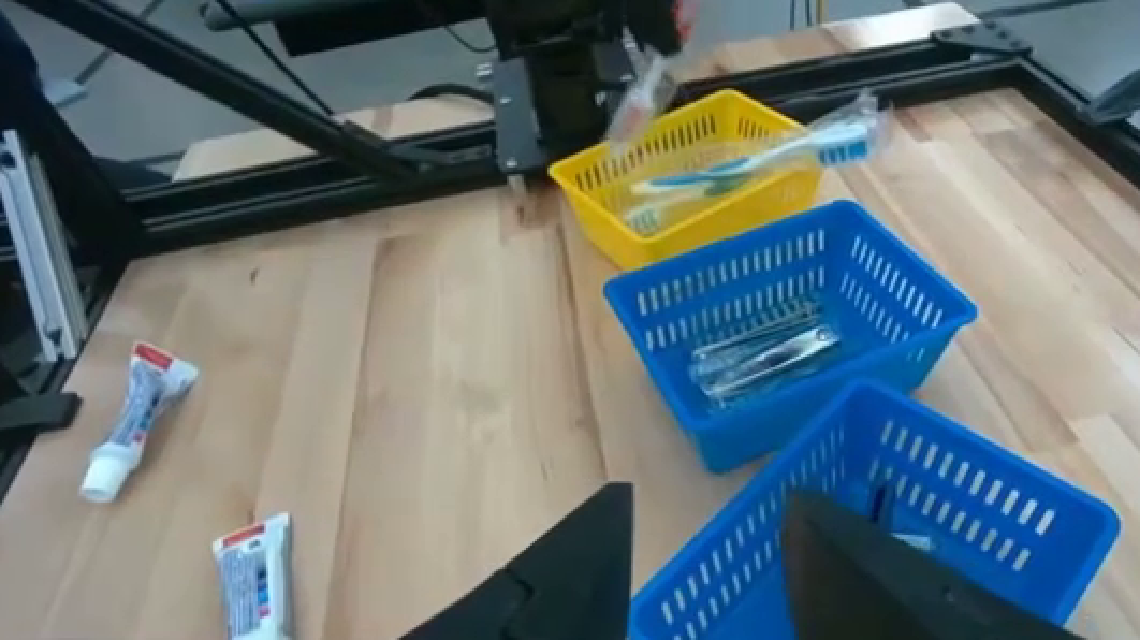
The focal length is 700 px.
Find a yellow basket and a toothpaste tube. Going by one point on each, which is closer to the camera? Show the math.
Yellow basket: pixel (664, 151), depth ~ 48.2 cm
Toothpaste tube: pixel (162, 376), depth ~ 41.0 cm
Comparison: 41.0 < 48.2
Answer: toothpaste tube
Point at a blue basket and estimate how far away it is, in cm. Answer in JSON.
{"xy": [825, 256], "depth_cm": 40.1}
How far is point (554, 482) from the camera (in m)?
0.35
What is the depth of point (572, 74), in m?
0.51
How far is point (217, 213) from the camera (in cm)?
52.7
